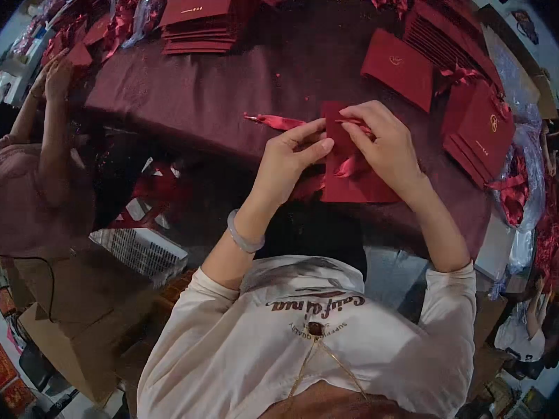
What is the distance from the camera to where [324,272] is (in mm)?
442

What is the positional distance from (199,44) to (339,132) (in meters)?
0.308

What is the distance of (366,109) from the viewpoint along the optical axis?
221 millimetres

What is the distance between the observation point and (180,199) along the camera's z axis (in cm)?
106.2

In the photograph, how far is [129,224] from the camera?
934mm

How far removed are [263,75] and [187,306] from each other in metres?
0.374

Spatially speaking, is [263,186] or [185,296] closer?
[263,186]

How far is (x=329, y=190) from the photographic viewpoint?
0.289m

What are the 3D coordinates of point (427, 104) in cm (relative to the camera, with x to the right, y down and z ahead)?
(26.9, -19.2, 28.5)

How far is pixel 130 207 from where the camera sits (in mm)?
1059

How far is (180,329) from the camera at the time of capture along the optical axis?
8.24 inches

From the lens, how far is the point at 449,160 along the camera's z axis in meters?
0.292

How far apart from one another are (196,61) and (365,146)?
0.325 m

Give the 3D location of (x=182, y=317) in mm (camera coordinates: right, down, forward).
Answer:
(-122, 136, 224)

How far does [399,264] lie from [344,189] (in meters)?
0.370

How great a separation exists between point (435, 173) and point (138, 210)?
1.411 m

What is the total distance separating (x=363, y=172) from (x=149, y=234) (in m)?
1.201

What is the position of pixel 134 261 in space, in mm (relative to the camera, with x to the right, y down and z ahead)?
(-936, 333, 1121)

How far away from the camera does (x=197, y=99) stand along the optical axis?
0.308 metres
